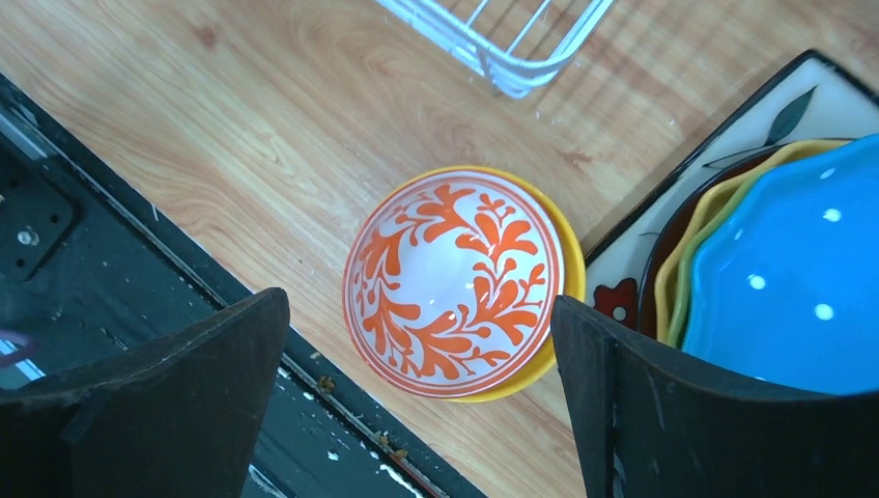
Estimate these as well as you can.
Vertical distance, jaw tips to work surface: 14.0 cm
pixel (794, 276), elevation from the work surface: 6.6 cm
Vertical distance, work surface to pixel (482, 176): 6.0 cm
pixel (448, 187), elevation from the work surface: 5.5 cm
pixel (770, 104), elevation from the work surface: 1.8 cm
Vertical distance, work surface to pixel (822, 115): 1.6 cm
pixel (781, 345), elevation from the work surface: 7.1 cm
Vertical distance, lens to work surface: 28.8 cm
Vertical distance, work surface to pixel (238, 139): 0.0 cm
